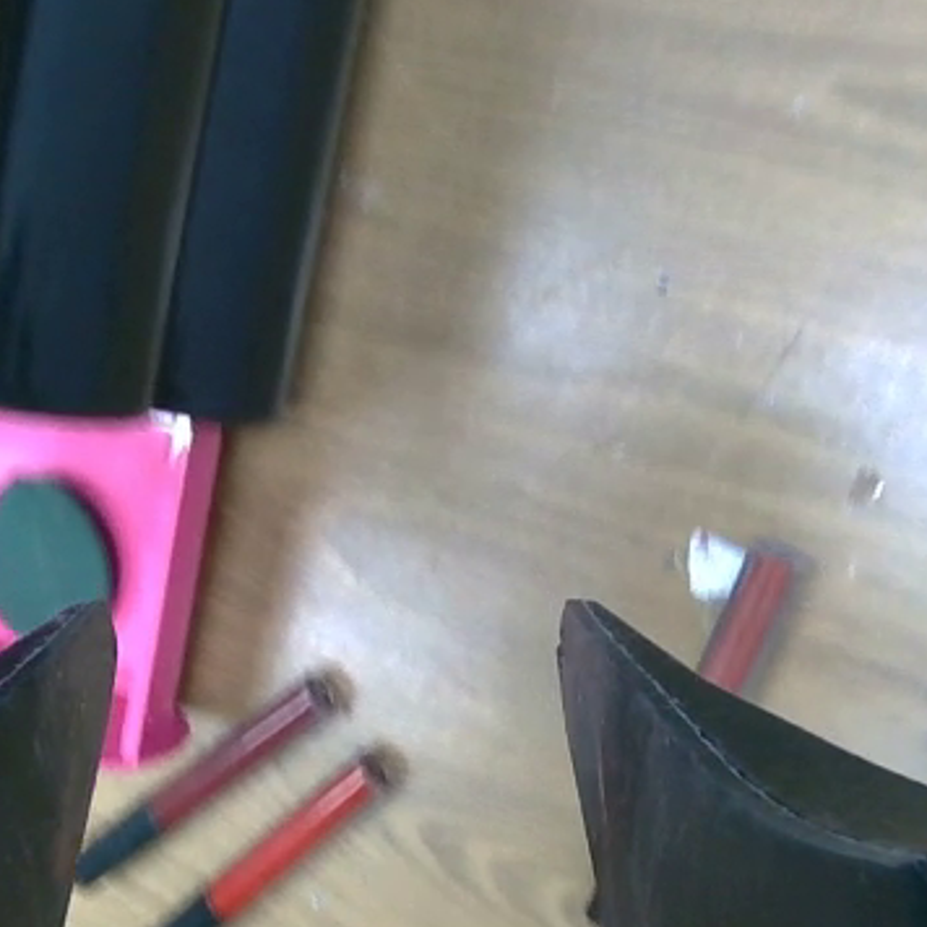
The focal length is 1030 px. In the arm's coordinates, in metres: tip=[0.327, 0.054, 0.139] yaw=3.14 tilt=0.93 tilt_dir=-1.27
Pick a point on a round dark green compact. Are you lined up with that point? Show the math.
Round dark green compact: at (45, 550)
Spot straight below the gripper: (531, 566)
Offset right in the image ≈ -0.139 m
Offset up in the image ≈ 0.004 m
Image right, in the arm's axes = (cos(yaw), sin(yaw)) = (cos(3.14), sin(3.14)) = (-1.000, 0.002)
Image up, in the arm's axes = (-sin(yaw), cos(yaw)) = (-0.002, -1.000)
Move = offset right · image right + offset up · image up = -0.139 · (-1.000, 0.002) + 0.004 · (-0.002, -1.000) = (0.139, -0.004) m
Target = tip + move = (0.327, 0.054) + (0.139, -0.004) = (0.466, 0.050) m
Distance to move = √(0.139² + (-0.004)²) = 0.139 m
Lined up (within 0.02 m)? 0.139 ≥ 0.02, so no
